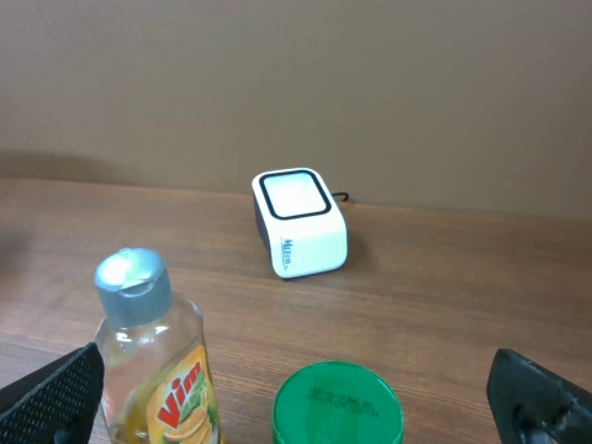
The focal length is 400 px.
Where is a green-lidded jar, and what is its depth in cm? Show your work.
Position in the image: (337, 407)
Opposite edges: (274, 402), (398, 402)
Size in pixels = 398 - 274 = 124 px
True size ≈ 6.4 cm
Depth = focal length * true size / size in pixels = 400 * 6.4 / 124 = 20.6 cm
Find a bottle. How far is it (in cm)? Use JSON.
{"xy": [158, 402], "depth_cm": 19.2}
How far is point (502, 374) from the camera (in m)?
0.09
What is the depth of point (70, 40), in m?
0.65
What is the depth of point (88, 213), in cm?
63.5
